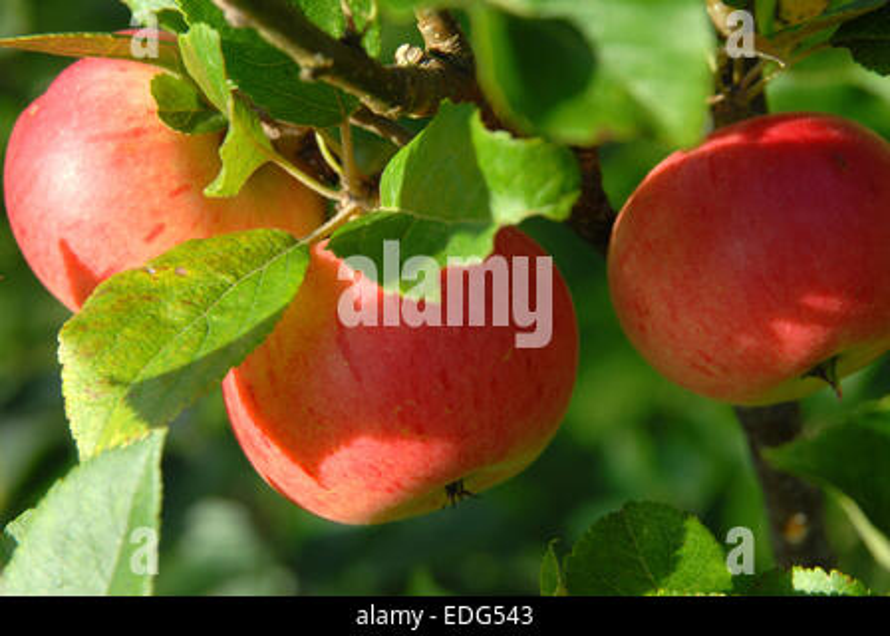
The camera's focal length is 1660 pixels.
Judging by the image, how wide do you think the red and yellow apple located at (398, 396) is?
Approx. 7.3 cm

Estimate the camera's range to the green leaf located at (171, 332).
Approx. 33.2 cm

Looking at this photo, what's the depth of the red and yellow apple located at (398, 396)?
Approx. 35.0 cm

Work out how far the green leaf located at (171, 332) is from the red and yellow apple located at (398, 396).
Approx. 5.0 cm

